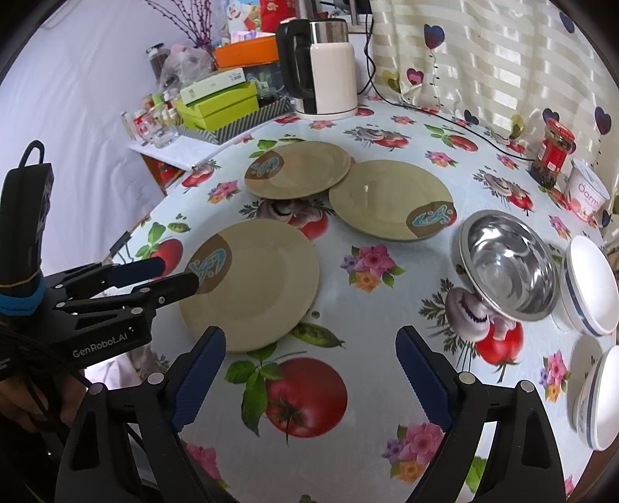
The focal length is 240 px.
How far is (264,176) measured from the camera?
319 millimetres

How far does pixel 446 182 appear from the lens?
28.7 cm

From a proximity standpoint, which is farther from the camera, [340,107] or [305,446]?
[340,107]

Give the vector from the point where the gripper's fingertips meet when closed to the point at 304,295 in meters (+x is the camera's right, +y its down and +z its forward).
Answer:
(-0.005, -0.009, 0.077)

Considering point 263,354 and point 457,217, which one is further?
point 457,217

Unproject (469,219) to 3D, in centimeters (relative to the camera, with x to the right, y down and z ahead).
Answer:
(16.0, -4.3, 19.6)

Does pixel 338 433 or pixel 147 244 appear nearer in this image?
pixel 338 433

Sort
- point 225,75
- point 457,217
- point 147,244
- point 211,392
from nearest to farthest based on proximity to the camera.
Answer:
point 211,392 → point 457,217 → point 147,244 → point 225,75

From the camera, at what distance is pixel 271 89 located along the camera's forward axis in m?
0.514

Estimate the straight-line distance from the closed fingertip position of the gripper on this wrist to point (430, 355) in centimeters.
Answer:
6.8

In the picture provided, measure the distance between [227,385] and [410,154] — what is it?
0.399 metres

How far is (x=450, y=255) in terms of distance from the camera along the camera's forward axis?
0.220m

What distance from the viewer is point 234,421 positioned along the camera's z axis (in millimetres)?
157

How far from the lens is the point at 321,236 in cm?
25.5

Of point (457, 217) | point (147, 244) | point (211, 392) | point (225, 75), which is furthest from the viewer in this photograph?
point (225, 75)

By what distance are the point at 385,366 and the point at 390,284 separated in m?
0.076

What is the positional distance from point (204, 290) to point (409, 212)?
23.9 centimetres

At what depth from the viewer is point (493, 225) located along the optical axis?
7.64 inches

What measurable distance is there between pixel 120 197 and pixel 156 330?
39.40 inches

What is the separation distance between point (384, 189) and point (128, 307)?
0.938ft

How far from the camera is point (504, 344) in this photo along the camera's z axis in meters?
0.156

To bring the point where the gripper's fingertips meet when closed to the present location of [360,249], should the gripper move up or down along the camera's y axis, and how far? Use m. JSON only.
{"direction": "up", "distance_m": 0.050}

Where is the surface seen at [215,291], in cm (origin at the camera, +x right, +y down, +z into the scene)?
(-9.5, 3.0, 22.9)

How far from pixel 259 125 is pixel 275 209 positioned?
33.3cm

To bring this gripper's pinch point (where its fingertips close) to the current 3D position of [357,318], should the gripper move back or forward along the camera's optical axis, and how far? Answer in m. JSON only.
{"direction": "forward", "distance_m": 0.069}

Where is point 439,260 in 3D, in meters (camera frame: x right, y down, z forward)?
(0.134, -0.002, 0.218)

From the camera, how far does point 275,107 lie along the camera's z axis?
0.484 metres
